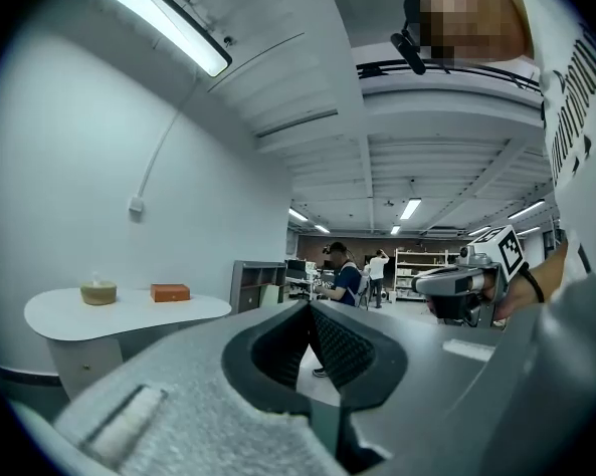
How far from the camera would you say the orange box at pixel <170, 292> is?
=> about 808 millimetres
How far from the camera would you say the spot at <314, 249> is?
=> about 5762 millimetres
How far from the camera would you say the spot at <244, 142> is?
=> about 1555 millimetres
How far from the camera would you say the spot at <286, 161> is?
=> about 2295 millimetres
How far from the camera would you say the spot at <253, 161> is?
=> about 1729 millimetres
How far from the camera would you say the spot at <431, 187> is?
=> about 2227 millimetres
